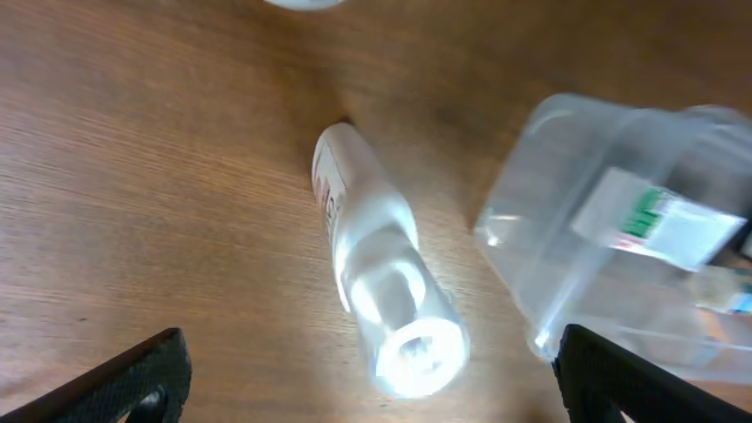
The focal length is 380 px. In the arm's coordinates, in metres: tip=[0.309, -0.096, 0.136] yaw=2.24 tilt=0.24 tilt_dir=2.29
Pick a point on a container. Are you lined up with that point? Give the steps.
Container: pixel (700, 166)
Spot straight below the gripper: (342, 248)
Offset right in the image ≈ 0.295 m
Offset up in the image ≈ -0.019 m (measured parallel to the ground, though from here the point appears above the landing spot)
Image right, in the arm's axes = (cos(yaw), sin(yaw)) = (cos(2.24), sin(2.24)) = (-0.620, 0.784)
Image up, in the arm's axes = (-sin(yaw), cos(yaw)) = (-0.784, -0.620)
Move = offset right × image right + offset up × image up = 0.295 × (-0.620, 0.784) + (-0.019) × (-0.784, -0.620) = (-0.168, 0.243) m
Target = tip + move = (0.309, -0.096) + (-0.168, 0.243) = (0.141, 0.147) m
Length of the move = √((-0.168)² + 0.243²) = 0.295 m
Lined up (within 0.02 m)? 0.295 ≥ 0.02, so no
